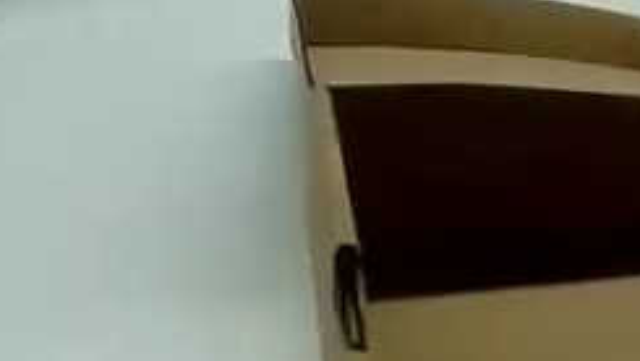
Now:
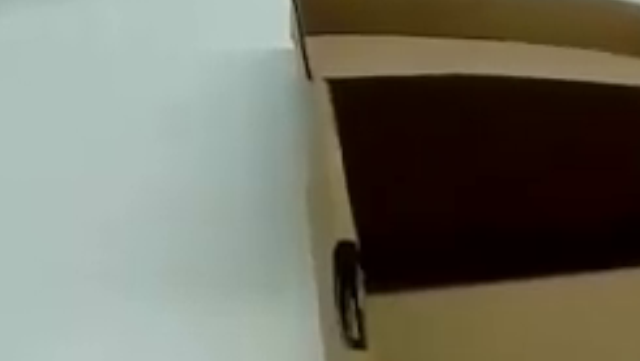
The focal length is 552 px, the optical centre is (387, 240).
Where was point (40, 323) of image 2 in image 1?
[41, 325]
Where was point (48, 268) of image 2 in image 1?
[49, 271]
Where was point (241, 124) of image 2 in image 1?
[242, 132]
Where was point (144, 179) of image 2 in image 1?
[146, 184]
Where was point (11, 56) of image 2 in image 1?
[14, 62]
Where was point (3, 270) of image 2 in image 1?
[5, 273]
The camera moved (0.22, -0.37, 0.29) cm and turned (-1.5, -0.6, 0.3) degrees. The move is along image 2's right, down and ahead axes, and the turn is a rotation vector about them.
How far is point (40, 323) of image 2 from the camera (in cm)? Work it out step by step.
In image 1: (41, 325)
Lens distortion: too large to triangulate
Depth ≈ 19.9 cm
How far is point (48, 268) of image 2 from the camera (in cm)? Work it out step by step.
In image 1: (49, 271)
Lens distortion: too large to triangulate
Depth ≈ 21.4 cm
